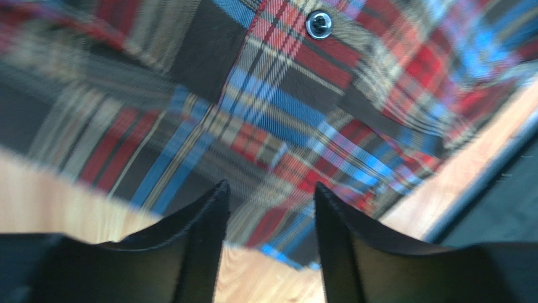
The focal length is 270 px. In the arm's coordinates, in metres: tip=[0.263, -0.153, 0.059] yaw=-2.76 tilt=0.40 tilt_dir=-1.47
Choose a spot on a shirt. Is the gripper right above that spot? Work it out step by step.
Shirt: pixel (170, 95)
Going straight down, the gripper lands at: (265, 155)
Offset right in the picture ≈ -0.054 m
Offset up in the picture ≈ 0.042 m
Picture right, in the arm's axes = (cos(yaw), sin(yaw)) = (cos(-2.76), sin(-2.76)) = (-0.928, -0.372)
Picture up, in the arm's axes = (-sin(yaw), cos(yaw)) = (0.372, -0.928)
Move = offset right × picture right + offset up × picture up = -0.054 × (-0.928, -0.372) + 0.042 × (0.372, -0.928) = (0.066, -0.019) m
Goal = tip + move = (0.263, -0.153) + (0.066, -0.019) = (0.329, -0.172) m
Length of the move = √(0.066² + (-0.019)²) = 0.069 m
Lined up (within 0.02 m)? 0.069 ≥ 0.02, so no
